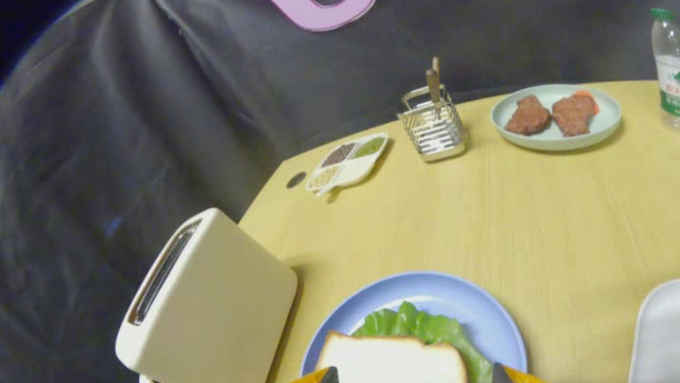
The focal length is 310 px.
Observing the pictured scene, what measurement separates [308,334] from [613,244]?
1.137ft

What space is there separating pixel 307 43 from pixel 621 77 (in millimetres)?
767

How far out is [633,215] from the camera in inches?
8.12

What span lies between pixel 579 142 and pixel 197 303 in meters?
0.486

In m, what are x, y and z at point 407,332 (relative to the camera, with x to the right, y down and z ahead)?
(0.054, 0.137, 0.233)

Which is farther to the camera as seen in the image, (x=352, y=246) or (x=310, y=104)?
(x=310, y=104)

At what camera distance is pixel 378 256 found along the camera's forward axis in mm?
360

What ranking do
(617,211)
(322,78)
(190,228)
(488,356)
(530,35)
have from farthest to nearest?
(322,78) → (530,35) → (190,228) → (617,211) → (488,356)

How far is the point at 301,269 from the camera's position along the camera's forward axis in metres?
0.432

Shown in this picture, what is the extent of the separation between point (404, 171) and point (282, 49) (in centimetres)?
58.8

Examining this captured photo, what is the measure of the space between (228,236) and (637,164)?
0.489 metres

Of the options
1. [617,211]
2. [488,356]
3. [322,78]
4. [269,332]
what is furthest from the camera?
[322,78]

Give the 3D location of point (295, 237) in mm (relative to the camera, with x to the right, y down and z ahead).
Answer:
(-76, 84, 506)

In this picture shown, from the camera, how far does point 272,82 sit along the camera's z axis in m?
0.862

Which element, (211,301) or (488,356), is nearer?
(488,356)

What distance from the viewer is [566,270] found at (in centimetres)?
21.0

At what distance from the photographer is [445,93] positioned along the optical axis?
1.483 ft

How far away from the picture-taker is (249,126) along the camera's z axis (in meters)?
0.972

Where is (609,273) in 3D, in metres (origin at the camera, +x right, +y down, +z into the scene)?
(0.227, 0.069, 0.181)

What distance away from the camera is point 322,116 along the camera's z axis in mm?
902

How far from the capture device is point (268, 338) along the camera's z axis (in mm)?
309

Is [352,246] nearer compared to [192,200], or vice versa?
[352,246]

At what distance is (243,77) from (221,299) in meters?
0.807
